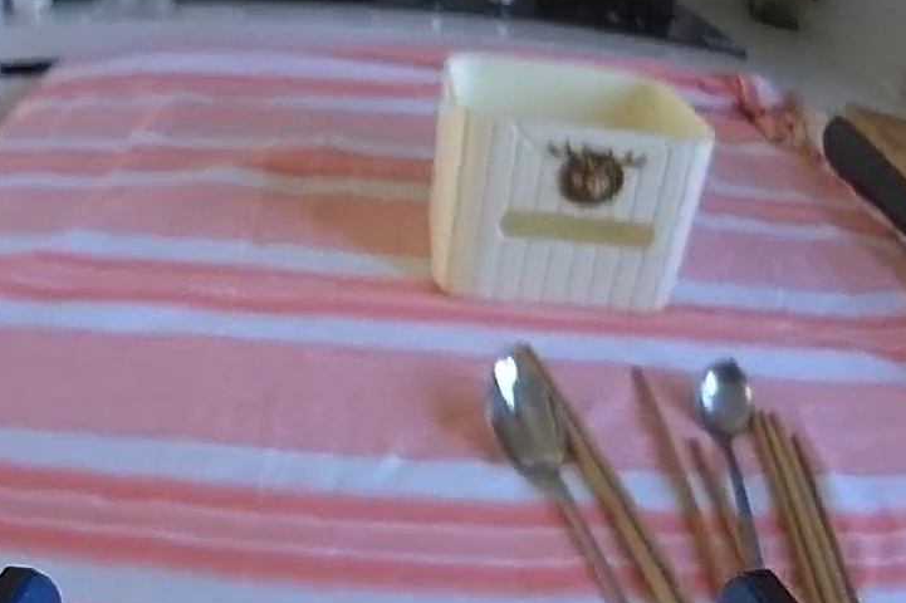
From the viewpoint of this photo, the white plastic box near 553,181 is 42.7 centimetres away.
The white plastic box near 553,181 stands 11.9 centimetres high.
